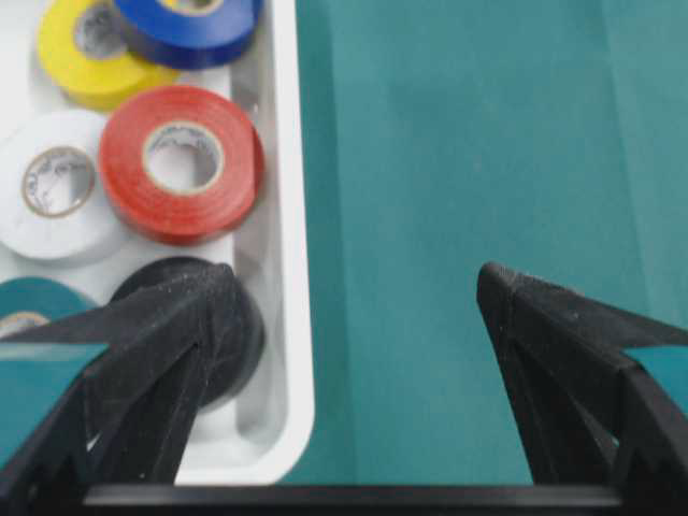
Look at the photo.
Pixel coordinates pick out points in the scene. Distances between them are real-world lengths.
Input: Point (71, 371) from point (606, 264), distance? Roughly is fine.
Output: 267 millimeters
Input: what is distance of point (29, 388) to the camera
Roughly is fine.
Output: 92 millimeters
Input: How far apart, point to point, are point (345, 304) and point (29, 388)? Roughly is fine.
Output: 231 millimeters
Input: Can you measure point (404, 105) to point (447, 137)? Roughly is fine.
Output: 27 millimeters
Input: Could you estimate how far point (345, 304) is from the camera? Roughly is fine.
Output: 318 millimeters
